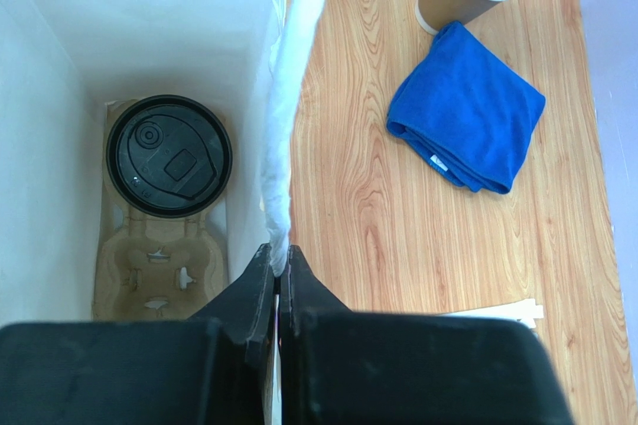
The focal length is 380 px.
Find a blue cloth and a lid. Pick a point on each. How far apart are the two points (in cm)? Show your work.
Blue cloth: at (466, 108), depth: about 43.3 cm
Lid: at (170, 149), depth: about 28.3 cm
Difference across the image: about 30.5 cm
Depth difference = 43.3 - 28.3 = 15.0 cm
Distance = sqrt(difference across the image^2 + depth difference^2) = sqrt(30.5^2 + 15.0^2) = 34.0 cm
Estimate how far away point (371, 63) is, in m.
0.450
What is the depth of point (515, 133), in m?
0.449
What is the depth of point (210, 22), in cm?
23.0
